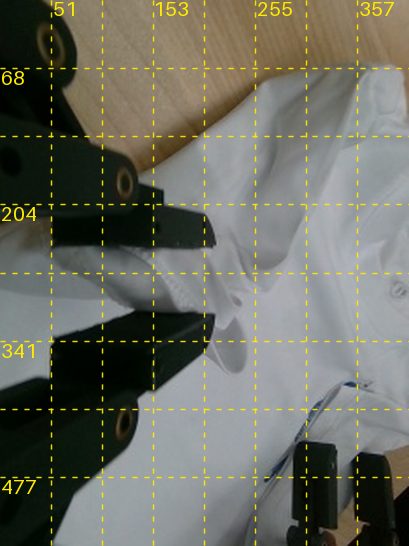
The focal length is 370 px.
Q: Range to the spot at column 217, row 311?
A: approx. 10.8cm
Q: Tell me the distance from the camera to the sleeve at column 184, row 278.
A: approx. 9.8cm
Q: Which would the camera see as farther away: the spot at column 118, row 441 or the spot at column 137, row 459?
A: the spot at column 137, row 459
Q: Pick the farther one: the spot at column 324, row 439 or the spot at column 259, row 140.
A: the spot at column 324, row 439
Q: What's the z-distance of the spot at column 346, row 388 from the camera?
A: approx. 22.1cm
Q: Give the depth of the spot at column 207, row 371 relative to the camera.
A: approx. 17.3cm
